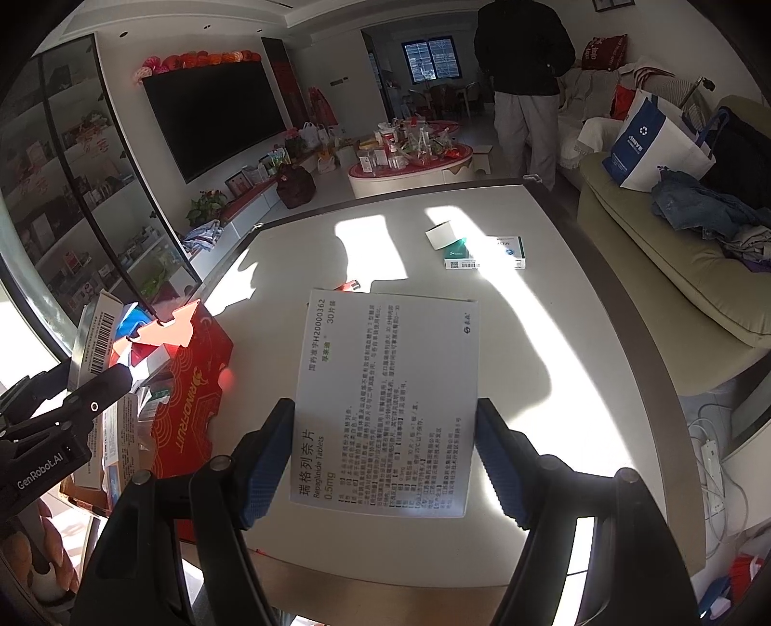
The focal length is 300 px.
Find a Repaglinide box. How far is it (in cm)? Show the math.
Position in the image: (386, 405)
Endpoints: (295, 397), (476, 412)
Apparent size = √((476 − 295)² + (412 − 397)²) = 182 px
Real size ≈ 6.8 cm
Distance from the camera = focal length × real size / apparent size = 300 × 6.8 / 182 = 11.2 cm
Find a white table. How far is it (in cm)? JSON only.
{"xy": [554, 337], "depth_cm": 26.9}
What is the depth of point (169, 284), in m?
1.522
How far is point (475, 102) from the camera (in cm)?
437.8
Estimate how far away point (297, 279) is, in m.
0.474
